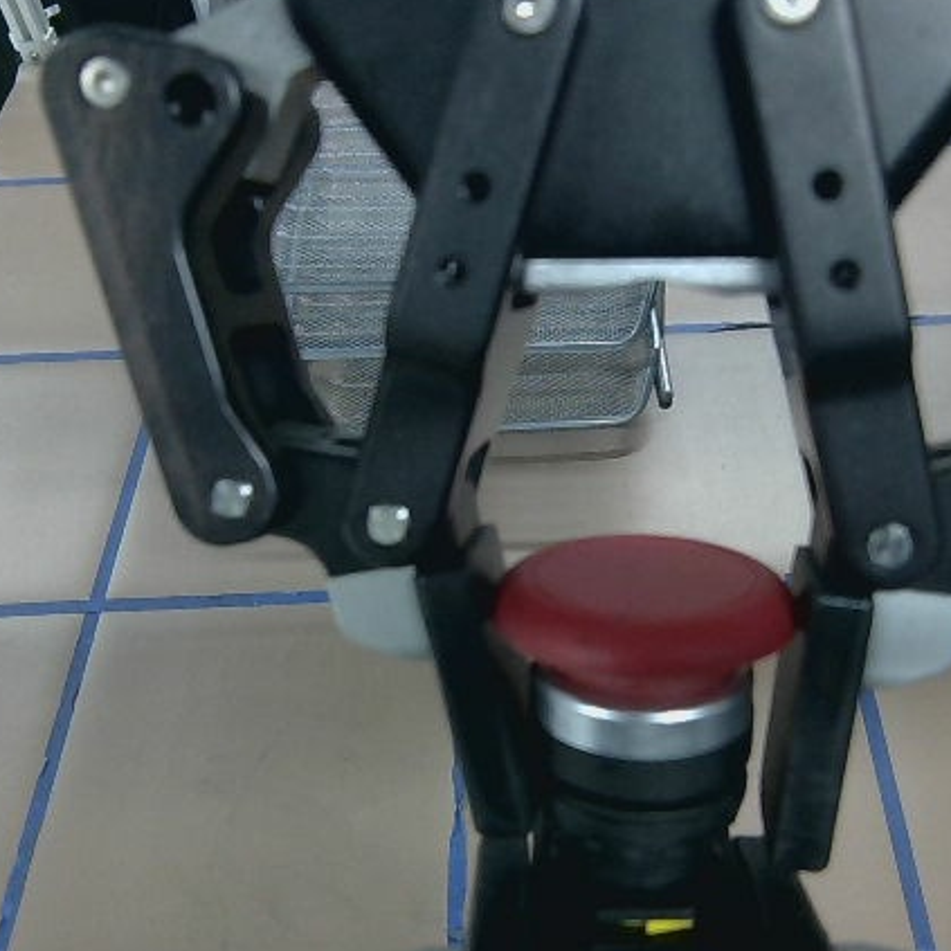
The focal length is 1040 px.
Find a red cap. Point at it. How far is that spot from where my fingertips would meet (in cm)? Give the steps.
Where the fingertips would meet: at (628, 901), depth ≈ 16.0 cm
Red cap: at (644, 623), depth ≈ 12.3 cm
Forward = object depth − fingertip depth = 12.3 − 16.0 = -3.7 cm
Right of the fingertips ≈ -0.1 cm
Down from the fingertips ≈ -4.6 cm
Total distance = √(forward² + right² + down²) = √((-3.7)² + (-0.1)² + (-4.6)²) = 5.9 cm
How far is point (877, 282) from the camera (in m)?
0.11
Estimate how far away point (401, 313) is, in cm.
11.7
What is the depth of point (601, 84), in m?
0.11
